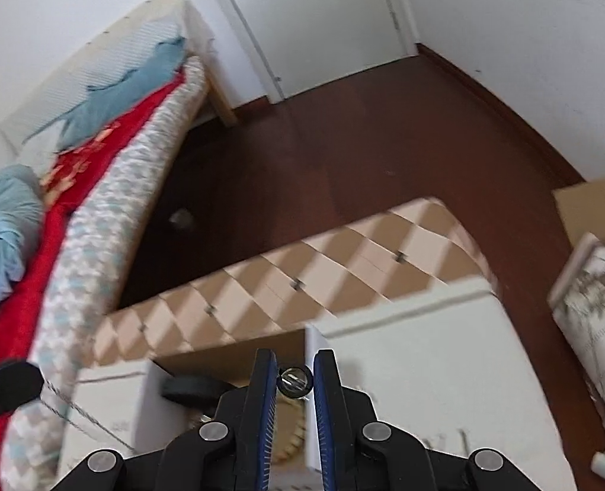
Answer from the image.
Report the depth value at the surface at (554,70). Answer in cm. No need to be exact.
about 72 cm
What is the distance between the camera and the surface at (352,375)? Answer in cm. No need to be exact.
about 32 cm
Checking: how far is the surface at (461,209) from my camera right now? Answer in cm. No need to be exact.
about 100 cm
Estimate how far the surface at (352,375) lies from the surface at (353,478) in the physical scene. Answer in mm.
about 265 mm
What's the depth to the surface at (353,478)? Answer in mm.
about 66 mm
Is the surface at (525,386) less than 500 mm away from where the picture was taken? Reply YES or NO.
YES
